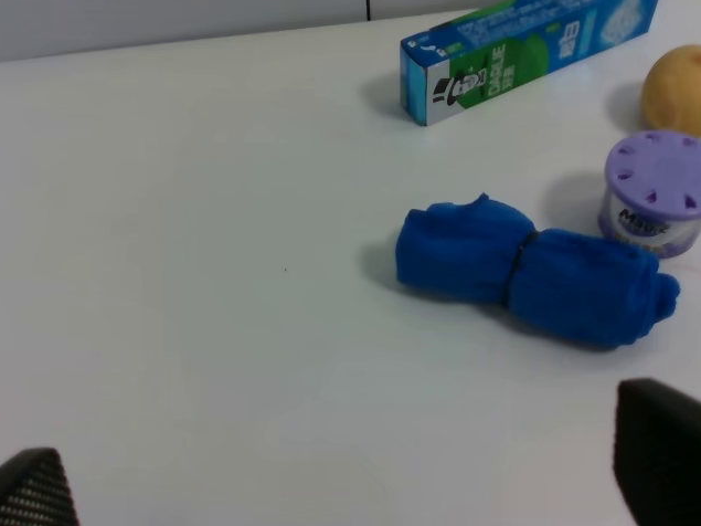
Which is closest to the camera between the spot at pixel [344, 375] and the spot at pixel [329, 58]? The spot at pixel [344, 375] sits closer.
Do you think the spot at pixel [388, 144] or the spot at pixel [492, 369] is closer to the camera? The spot at pixel [492, 369].
Report the depth value at the spot at pixel [121, 134]. Use mm. About 572 mm from the camera.
Give an estimate of the distance between the spot at pixel [121, 134] and the spot at pixel [388, 144]. Use mm. Straight line: 225 mm.
Need depth of the spot at pixel [478, 191] from the camera. Use mm. It's roughly 514 mm from the lens.
depth of the spot at pixel [149, 309]
Use mm. Somewhere near 454 mm.
How far does the spot at pixel [344, 375] sit from the spot at pixel [492, 369]? Use mm. I get 92 mm.
What is the distance between the spot at pixel [478, 191] and the spot at pixel [149, 309], measured point to point? Use mm. It's about 256 mm.
